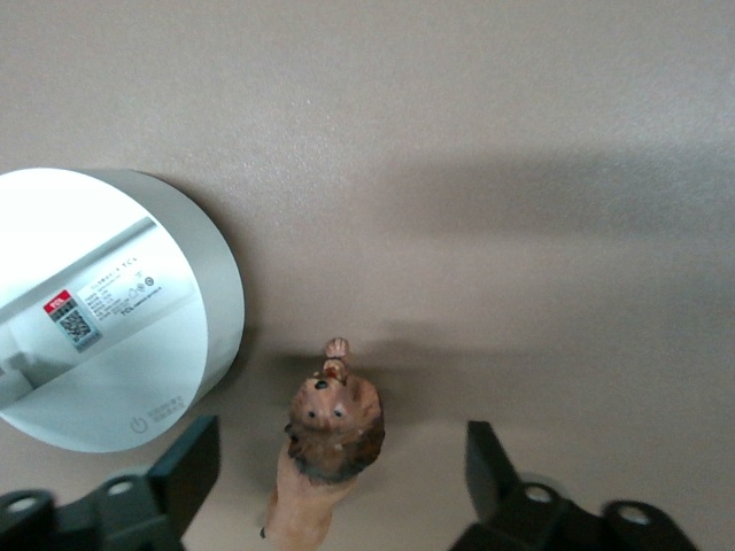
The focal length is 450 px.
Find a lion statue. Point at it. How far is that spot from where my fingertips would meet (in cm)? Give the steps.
Where the fingertips would meet: at (343, 448), depth ≈ 16.4 cm
Lion statue: at (332, 443), depth ≈ 13.3 cm
Ahead = object depth − fingertip depth = 13.3 − 16.4 = -3.1 cm
Right of the fingertips ≈ -0.1 cm
Down from the fingertips ≈ -1.3 cm
Distance = √(ahead² + right² + down²) = √((-3.1)² + (-0.1)² + (-1.3)²) = 3.4 cm
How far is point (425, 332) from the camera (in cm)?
19.4
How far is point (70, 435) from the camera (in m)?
0.185
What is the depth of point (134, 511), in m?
0.099
